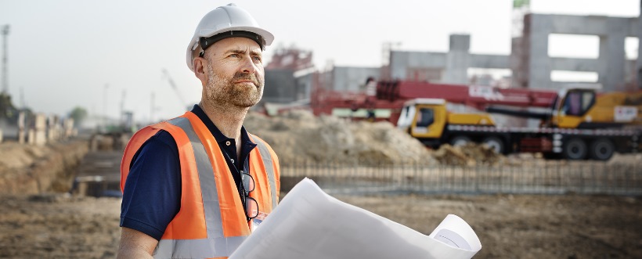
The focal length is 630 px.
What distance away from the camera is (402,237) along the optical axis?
1104 mm

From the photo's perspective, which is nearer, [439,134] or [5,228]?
[5,228]

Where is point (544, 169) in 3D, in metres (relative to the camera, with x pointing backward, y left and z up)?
(-21.14, -7.48, -1.34)

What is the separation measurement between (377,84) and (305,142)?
4.16 metres

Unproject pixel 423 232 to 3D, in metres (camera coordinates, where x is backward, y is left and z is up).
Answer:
(-9.96, -1.62, -1.62)

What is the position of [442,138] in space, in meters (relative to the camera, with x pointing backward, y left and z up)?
(-22.38, -4.31, -0.31)

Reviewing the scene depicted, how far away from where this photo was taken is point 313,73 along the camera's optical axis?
33250 mm

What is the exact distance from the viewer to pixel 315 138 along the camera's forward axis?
70.1 ft

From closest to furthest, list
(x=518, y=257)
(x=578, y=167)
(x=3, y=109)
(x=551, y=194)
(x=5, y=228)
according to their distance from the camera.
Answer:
1. (x=518, y=257)
2. (x=5, y=228)
3. (x=551, y=194)
4. (x=578, y=167)
5. (x=3, y=109)

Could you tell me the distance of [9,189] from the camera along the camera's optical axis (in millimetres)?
17031

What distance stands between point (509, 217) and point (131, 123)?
2124 inches

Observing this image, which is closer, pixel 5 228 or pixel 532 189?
pixel 5 228

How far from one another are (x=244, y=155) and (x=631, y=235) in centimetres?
1018

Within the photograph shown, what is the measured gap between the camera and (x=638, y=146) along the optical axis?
23672 millimetres

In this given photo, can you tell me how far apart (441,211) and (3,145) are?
18687 millimetres

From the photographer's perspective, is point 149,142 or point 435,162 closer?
point 149,142

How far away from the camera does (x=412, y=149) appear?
21.7 m

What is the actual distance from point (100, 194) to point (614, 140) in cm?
1814

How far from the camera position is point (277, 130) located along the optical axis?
22.8 meters

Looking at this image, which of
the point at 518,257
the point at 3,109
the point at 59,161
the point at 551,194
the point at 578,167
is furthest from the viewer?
the point at 3,109

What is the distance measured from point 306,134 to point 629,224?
12.0 metres

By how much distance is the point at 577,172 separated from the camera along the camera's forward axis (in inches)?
772

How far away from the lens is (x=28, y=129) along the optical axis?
31.2 metres
